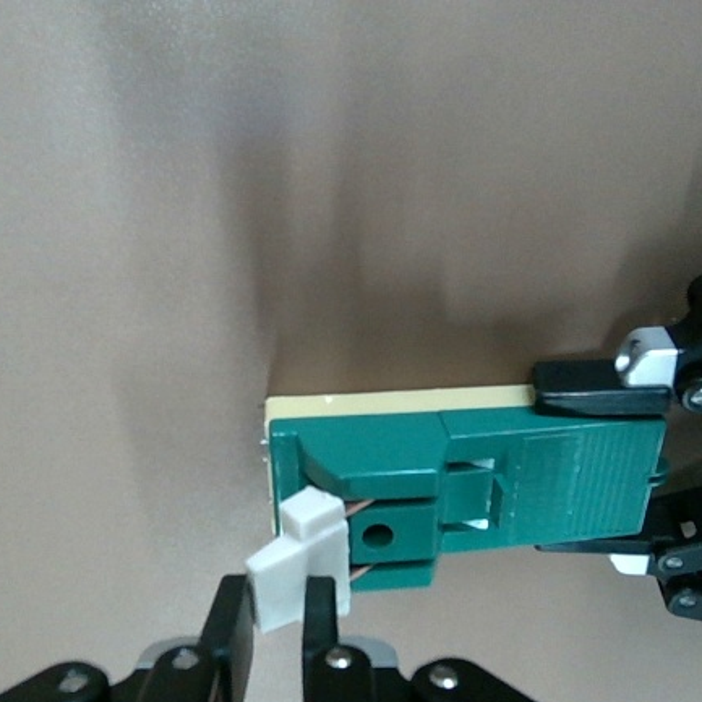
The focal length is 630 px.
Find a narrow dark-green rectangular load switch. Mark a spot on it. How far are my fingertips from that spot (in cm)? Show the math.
Where the fingertips would meet: at (277, 619), depth ≈ 16.4 cm
Narrow dark-green rectangular load switch: at (461, 469), depth ≈ 18.5 cm
Forward = object depth − fingertip depth = 18.5 − 16.4 = 2.1 cm
Right of the fingertips ≈ 5.3 cm
Down from the fingertips ≈ -3.7 cm
Distance = √(forward² + right² + down²) = √(2.1² + 5.3² + (-3.7)²) = 6.8 cm
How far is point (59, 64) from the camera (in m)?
0.16
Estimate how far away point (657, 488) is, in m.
0.23
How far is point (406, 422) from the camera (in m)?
0.19
